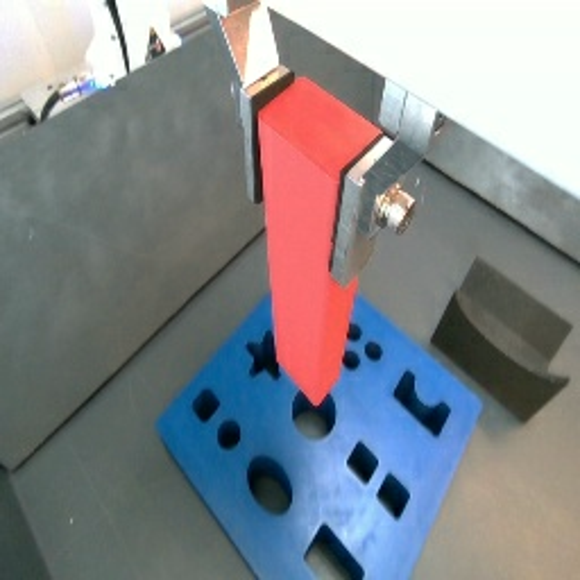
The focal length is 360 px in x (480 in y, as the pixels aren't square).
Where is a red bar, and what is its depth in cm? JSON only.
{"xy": [309, 137], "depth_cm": 12.7}
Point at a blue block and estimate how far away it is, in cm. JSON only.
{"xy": [365, 497], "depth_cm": 30.8}
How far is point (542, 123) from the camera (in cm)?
6.1
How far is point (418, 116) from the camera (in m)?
0.098
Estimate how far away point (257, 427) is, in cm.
33.6
